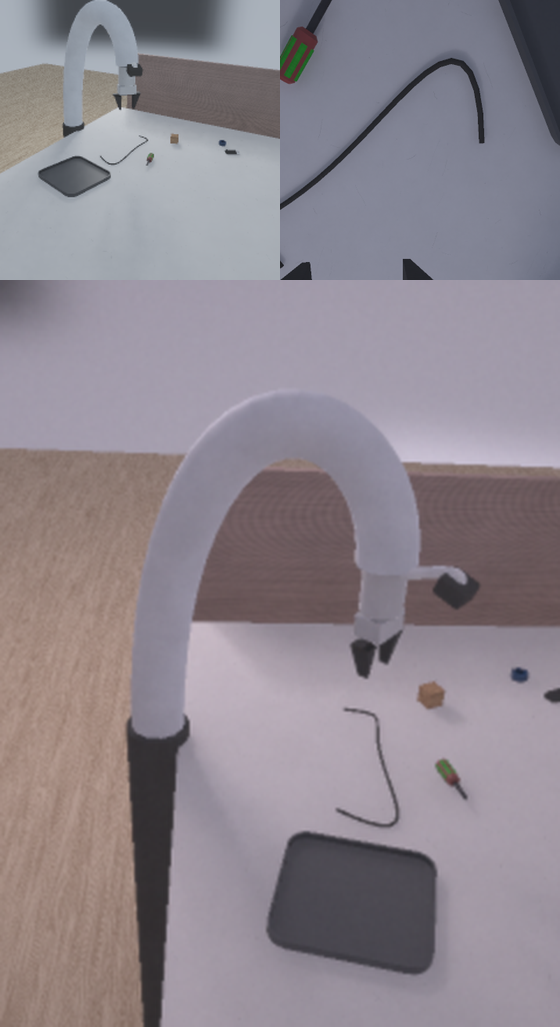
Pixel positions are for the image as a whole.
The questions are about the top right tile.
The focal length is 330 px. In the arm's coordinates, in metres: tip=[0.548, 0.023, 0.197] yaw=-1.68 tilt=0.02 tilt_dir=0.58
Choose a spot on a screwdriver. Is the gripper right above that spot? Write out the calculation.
Screwdriver: at (299, 48)
Spot straight below the gripper: (365, 180)
Error right in the image ≈ -0.047 m
Error up in the image ≈ 0.114 m
Image right, in the arm's axes = (cos(yaw), sin(yaw)) = (cos(-1.68), sin(-1.68)) = (-0.109, -0.994)
Image up, in the arm's axes = (-sin(yaw), cos(yaw)) = (0.994, -0.109)
Move = error right × image right + error up × image up = -0.047 × (-0.109, -0.994) + 0.114 × (0.994, -0.109) = (0.118, 0.034) m
Target = tip + move = (0.548, 0.023) + (0.118, 0.034) = (0.666, 0.057) m
Length of the move = √(0.118² + 0.034²) = 0.123 m
Lined up (within 0.02 m)? 0.123 ≥ 0.02, so no
